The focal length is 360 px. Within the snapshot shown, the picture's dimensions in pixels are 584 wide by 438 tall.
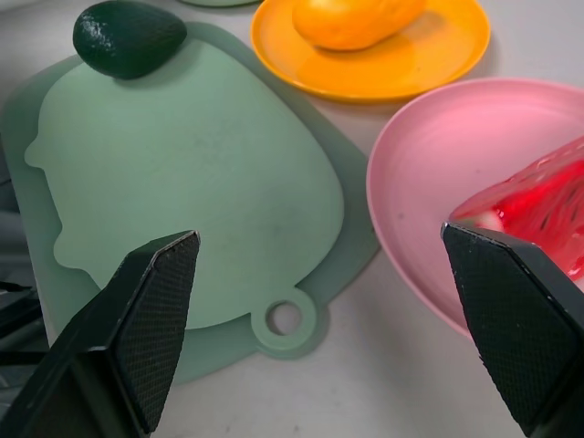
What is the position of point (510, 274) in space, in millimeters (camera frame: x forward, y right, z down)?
(72, 45, 11)

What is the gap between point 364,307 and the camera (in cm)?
19.5

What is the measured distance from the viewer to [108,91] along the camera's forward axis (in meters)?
0.309

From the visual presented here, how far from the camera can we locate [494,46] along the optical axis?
30.8cm

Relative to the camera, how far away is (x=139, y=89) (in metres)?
0.306

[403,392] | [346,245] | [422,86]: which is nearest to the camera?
[403,392]

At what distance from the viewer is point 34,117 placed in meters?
0.298

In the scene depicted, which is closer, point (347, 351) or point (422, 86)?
point (347, 351)

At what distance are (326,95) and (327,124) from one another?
2.2 centimetres

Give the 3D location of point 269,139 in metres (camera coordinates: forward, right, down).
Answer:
(0.265, -0.013, -0.058)

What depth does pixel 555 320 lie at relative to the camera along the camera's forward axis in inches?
2.37

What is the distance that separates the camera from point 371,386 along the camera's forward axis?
0.574 ft

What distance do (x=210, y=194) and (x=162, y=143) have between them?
0.065 metres

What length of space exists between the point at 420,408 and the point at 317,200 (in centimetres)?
12.7

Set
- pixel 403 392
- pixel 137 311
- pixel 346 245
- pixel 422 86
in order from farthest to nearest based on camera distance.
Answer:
pixel 422 86 > pixel 346 245 > pixel 403 392 > pixel 137 311

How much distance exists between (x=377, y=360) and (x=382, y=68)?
22.7 centimetres

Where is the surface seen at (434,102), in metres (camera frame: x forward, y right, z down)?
(0.238, 0.098, -0.077)

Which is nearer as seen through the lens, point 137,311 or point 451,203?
point 137,311

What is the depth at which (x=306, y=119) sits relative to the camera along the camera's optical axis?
27.2cm

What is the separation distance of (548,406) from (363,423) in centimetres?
12.3

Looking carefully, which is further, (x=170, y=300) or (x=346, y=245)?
(x=346, y=245)

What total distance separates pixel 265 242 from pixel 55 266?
13.3 centimetres

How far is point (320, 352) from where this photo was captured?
185 millimetres
